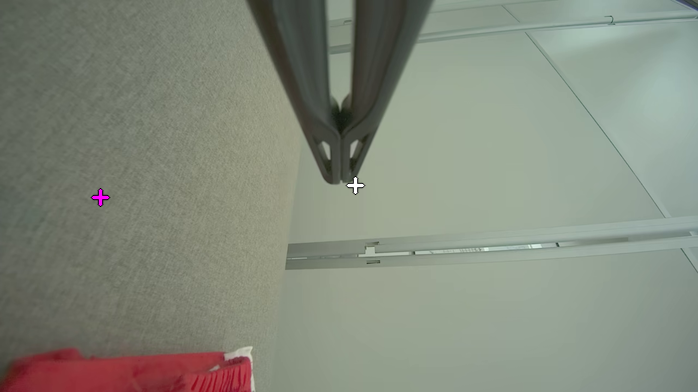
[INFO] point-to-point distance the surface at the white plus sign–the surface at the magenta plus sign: 26.7 inches
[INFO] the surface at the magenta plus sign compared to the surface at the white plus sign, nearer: The surface at the magenta plus sign
